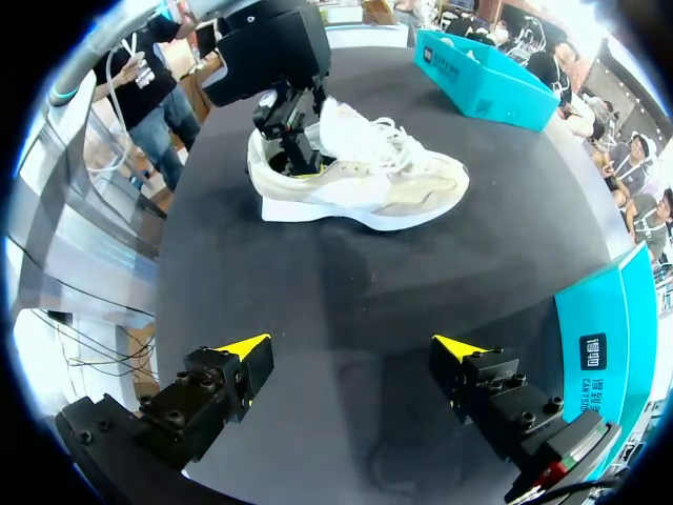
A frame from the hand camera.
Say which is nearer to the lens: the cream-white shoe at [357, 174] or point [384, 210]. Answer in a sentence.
Between the cream-white shoe at [357, 174] and point [384, 210], the one closer to the camera is the cream-white shoe at [357, 174].
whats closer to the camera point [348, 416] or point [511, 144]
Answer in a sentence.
Of point [348, 416] and point [511, 144], the lower depth value goes to point [348, 416].
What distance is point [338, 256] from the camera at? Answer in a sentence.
Seen from the camera, point [338, 256] lies at a depth of 27.4 centimetres.
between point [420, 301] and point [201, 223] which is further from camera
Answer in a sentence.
Between point [420, 301] and point [201, 223], the more distant from the lens is point [201, 223].
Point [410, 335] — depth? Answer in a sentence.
From the viewpoint of this photo, point [410, 335] is 23.8 centimetres away.
